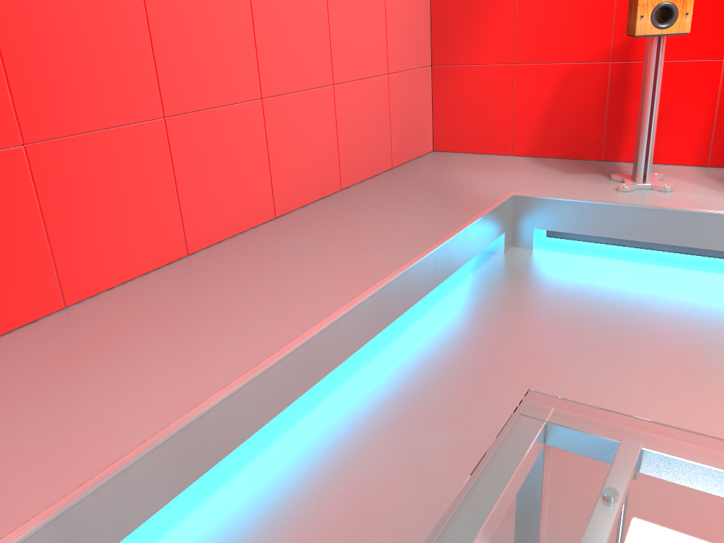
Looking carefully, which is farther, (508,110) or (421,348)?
(508,110)

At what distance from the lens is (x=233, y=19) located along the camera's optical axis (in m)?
2.32

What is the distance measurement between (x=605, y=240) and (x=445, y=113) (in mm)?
1315

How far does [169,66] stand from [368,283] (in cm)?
100

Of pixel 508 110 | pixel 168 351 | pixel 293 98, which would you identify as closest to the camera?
pixel 168 351

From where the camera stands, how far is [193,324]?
69.4 inches

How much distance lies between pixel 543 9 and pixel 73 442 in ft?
9.85

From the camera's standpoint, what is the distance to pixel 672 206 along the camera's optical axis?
2503mm

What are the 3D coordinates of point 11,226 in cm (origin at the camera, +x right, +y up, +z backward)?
(-98, 13, -175)

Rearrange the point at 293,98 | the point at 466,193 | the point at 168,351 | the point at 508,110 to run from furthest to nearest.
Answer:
the point at 508,110
the point at 466,193
the point at 293,98
the point at 168,351

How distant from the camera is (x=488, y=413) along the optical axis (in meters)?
1.71

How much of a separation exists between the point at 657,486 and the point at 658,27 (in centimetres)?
254

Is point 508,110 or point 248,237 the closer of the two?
point 248,237

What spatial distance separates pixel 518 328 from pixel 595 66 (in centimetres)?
174

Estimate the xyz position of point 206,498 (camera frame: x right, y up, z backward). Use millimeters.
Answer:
(-362, -531, -1464)

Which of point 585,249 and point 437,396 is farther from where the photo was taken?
point 585,249

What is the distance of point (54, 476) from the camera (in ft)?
3.88

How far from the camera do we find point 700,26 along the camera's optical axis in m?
2.89

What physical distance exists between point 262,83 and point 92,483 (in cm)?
177

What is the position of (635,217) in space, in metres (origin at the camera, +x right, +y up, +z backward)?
(1.12, 0.22, -2.57)

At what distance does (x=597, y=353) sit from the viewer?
1969 mm

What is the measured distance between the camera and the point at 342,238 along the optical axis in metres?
2.39

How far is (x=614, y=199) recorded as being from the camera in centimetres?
266
